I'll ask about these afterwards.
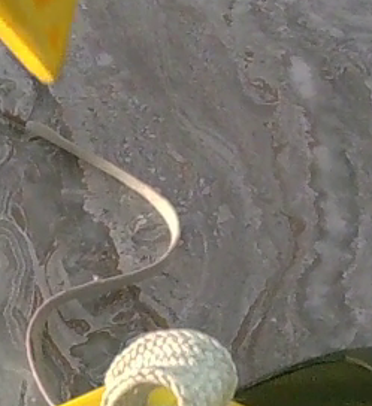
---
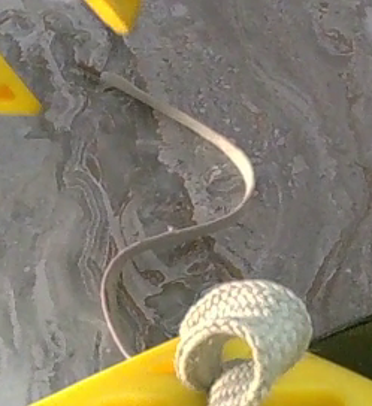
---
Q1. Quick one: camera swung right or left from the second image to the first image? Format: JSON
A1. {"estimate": "right"}

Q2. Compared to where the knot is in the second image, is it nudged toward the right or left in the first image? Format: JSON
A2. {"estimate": "left"}

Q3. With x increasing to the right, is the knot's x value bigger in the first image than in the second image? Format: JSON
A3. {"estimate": "no"}

